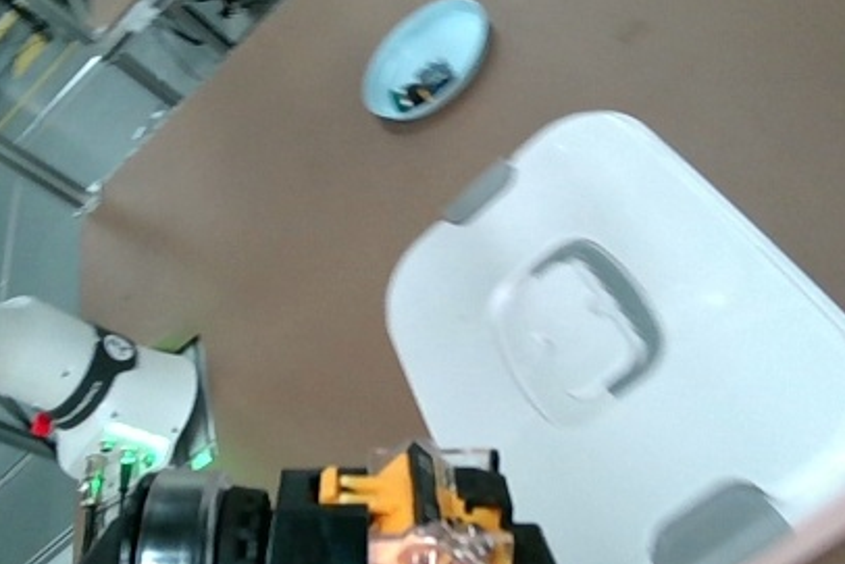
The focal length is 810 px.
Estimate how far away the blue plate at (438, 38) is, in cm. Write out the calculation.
Real size ≈ 18.6 cm
Opposite edges: (367, 108), (486, 13)
Size in the image = √((486 − 367)² + (108 − 13)²) = 152 px
Distance = focal length × real size ÷ size in the image = 810 × 18.6 ÷ 152 = 99.1 cm
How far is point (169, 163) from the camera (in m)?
1.39
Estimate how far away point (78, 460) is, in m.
0.94
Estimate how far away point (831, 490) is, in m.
0.38
